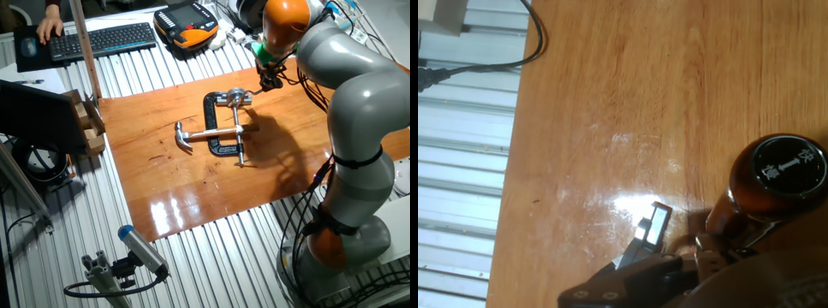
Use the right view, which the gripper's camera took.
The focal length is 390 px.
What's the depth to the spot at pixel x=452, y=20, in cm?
44.3 centimeters.
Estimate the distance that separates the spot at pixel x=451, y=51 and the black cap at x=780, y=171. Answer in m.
0.412 meters.
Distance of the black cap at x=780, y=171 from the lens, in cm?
16.8 centimeters.
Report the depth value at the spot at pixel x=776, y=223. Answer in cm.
17.4 centimeters.
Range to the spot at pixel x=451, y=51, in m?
0.457 meters.
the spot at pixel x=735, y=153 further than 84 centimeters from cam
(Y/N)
N.
